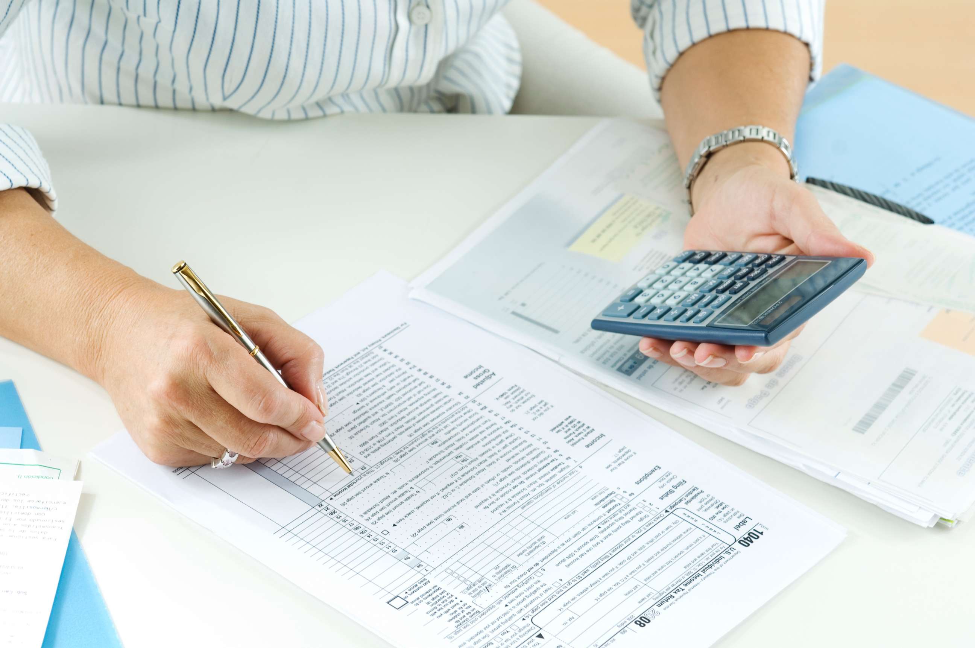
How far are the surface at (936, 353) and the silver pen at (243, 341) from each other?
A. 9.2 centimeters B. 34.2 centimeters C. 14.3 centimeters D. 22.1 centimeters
B. 34.2 centimeters
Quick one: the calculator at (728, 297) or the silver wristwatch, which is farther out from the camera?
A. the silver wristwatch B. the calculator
A. the silver wristwatch
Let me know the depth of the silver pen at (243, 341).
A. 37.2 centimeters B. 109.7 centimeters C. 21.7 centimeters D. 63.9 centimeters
D. 63.9 centimeters
